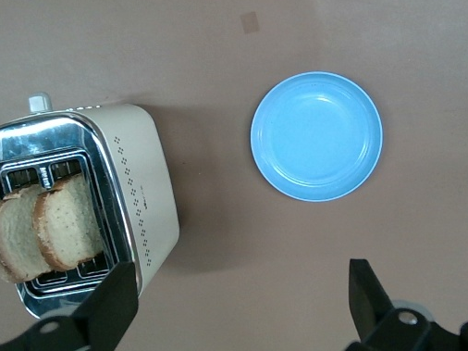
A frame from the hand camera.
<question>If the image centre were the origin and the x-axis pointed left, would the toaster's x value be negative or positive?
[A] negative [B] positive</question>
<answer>[B] positive</answer>
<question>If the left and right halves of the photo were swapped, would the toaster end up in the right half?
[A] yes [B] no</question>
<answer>[A] yes</answer>
